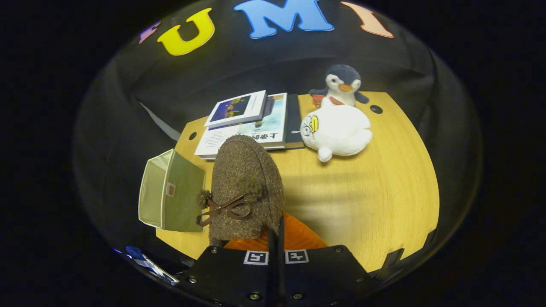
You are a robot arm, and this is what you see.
| depth of the white plush toy near 339,129 | 307 mm |
| viewer distance to the wooden table near 375,204 | 279 mm |
| viewer distance to the pale green fabric storage box near 181,198 | 331 mm |
| the penguin plush near 343,85 camera depth | 290 mm |
| measured depth of pixel 375,195 | 293 mm |
| the brown fuzzy shoe near 245,188 observed depth | 112 mm |
| pixel 288,209 camera distance | 343 mm |
